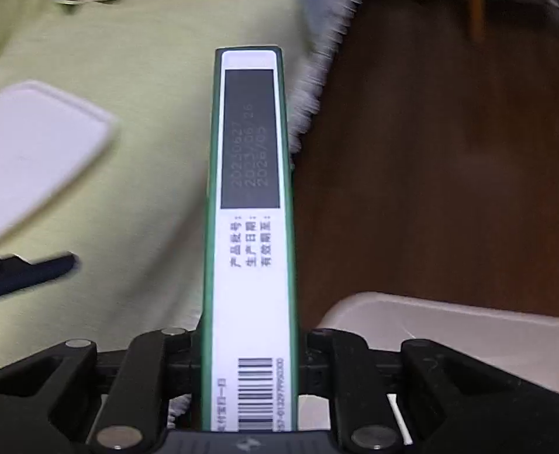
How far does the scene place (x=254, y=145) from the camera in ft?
0.334

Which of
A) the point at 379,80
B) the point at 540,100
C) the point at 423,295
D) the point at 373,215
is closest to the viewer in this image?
the point at 423,295

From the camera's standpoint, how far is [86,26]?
685 millimetres

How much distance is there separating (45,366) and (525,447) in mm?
89

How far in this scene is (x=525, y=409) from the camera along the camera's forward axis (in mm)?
62

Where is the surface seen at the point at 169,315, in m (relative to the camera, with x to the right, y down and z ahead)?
(-0.123, 0.100, 0.475)

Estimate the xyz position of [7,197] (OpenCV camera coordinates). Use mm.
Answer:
(-241, -25, 334)

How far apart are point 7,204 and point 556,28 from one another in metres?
1.655

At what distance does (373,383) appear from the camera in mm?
76

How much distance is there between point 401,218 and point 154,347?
2.469 ft

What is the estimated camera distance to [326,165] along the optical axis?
3.053 ft

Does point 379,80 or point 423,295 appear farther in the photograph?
point 379,80

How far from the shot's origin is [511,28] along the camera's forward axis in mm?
1231

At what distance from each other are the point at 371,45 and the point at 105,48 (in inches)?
37.75

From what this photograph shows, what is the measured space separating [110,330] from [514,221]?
2.327ft

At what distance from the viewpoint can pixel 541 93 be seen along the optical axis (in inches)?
38.33

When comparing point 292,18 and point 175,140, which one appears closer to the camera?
point 175,140

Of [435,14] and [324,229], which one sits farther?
[435,14]

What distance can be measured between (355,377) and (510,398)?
0.099ft

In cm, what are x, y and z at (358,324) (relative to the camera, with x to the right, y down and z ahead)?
(7.1, 8.8, 38.2)

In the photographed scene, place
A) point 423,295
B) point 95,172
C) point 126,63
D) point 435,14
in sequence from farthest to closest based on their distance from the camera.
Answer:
point 435,14
point 423,295
point 126,63
point 95,172

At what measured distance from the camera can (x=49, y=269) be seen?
0.182 metres

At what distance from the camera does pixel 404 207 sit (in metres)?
0.812
